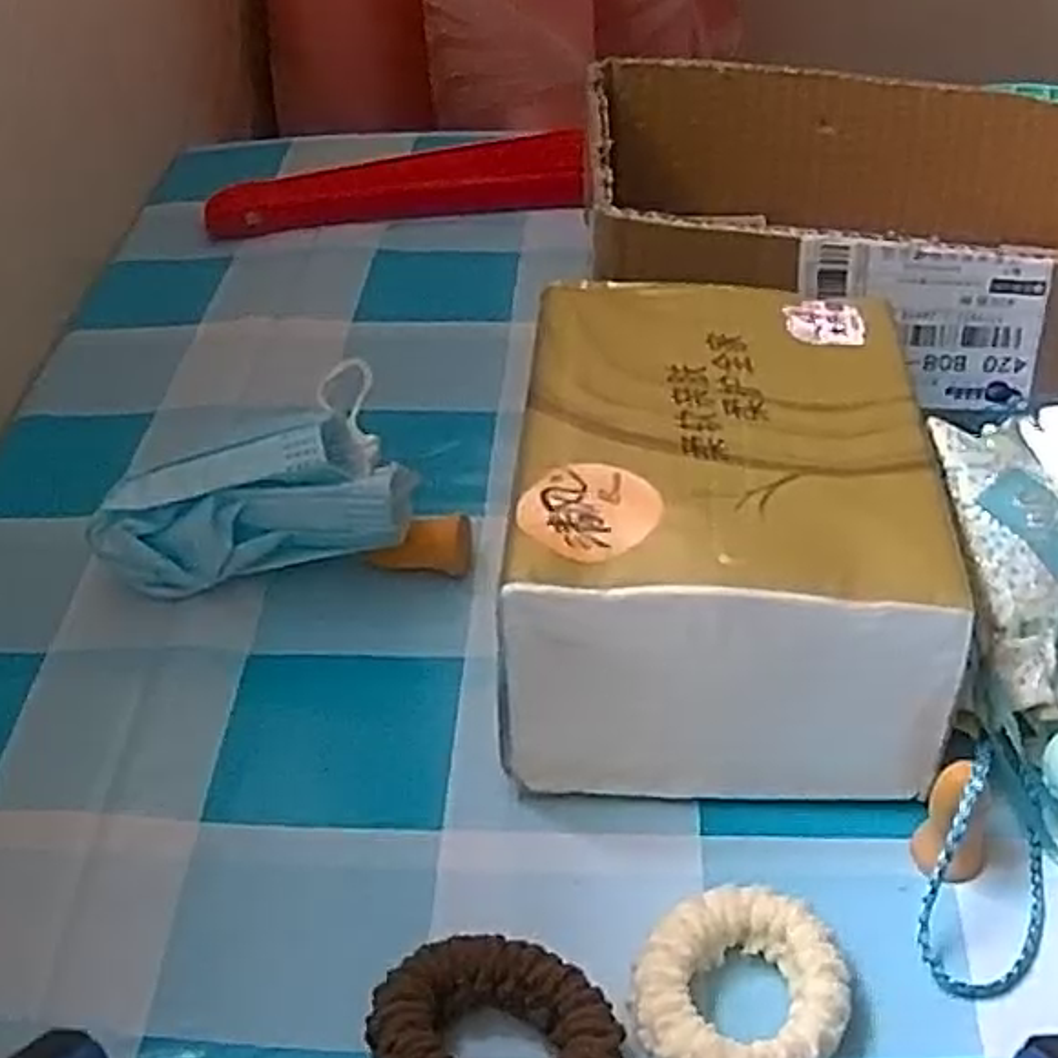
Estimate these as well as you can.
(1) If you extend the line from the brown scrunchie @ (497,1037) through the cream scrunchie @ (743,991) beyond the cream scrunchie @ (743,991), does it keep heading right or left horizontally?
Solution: right
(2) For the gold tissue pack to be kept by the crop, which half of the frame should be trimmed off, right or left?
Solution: left
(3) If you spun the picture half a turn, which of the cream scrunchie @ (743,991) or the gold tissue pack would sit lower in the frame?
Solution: the gold tissue pack
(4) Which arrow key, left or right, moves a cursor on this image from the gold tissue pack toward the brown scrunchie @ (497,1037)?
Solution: left
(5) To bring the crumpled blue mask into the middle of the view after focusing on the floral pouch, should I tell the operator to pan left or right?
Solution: left
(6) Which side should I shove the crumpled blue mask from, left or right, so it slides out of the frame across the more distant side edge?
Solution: left
